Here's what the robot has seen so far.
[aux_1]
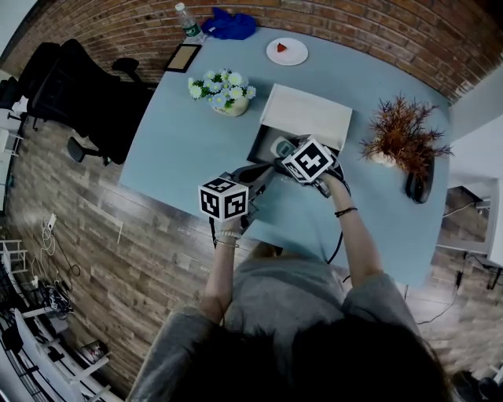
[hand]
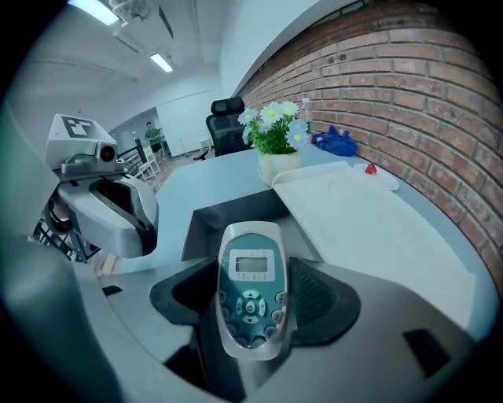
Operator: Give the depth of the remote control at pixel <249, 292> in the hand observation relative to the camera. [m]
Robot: ~0.072 m
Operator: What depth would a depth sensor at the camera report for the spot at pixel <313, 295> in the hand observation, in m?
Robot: ~0.053 m
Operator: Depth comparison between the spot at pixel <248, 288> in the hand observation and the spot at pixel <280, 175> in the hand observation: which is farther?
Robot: The spot at pixel <280, 175> in the hand observation
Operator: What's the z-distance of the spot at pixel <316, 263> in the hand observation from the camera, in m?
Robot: ~0.069 m
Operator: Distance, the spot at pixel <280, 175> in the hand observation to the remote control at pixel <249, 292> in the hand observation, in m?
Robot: ~0.131 m
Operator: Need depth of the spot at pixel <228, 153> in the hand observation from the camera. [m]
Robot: ~1.293 m
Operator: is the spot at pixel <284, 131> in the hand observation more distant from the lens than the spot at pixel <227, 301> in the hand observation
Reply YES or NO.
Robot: YES
